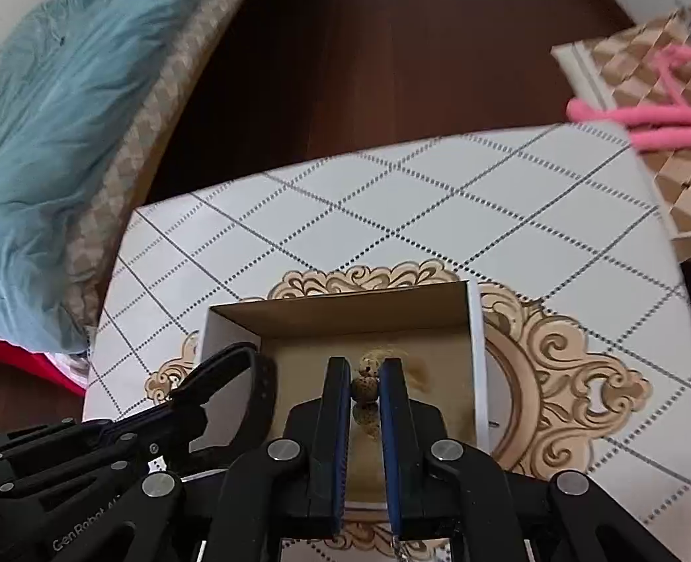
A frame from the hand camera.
When the blue blanket seen at (88, 94) and the open cardboard box seen at (341, 313) are compared by camera distance, the farther is the blue blanket.
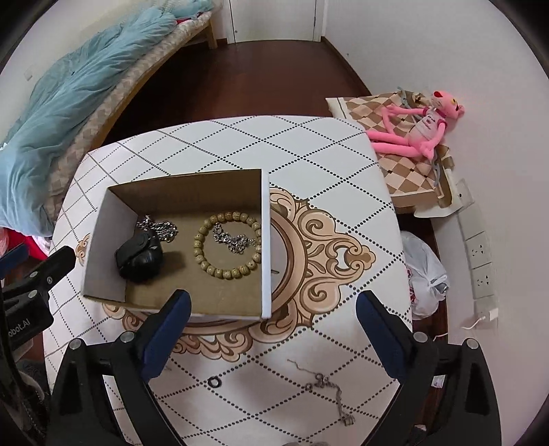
When the patterned tablecloth seen at (326, 154) and the open cardboard box seen at (264, 240) are compared by camera distance, the farther is the patterned tablecloth.
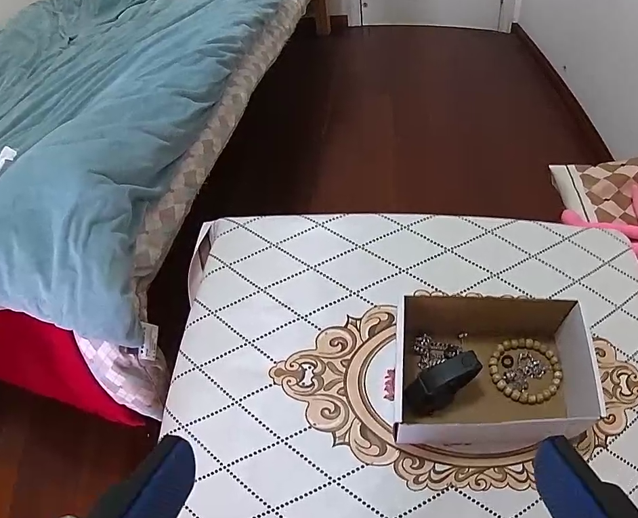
When the black wristband seen at (441, 379) and the blue duvet seen at (53, 162) are compared by camera distance, the farther is the blue duvet.
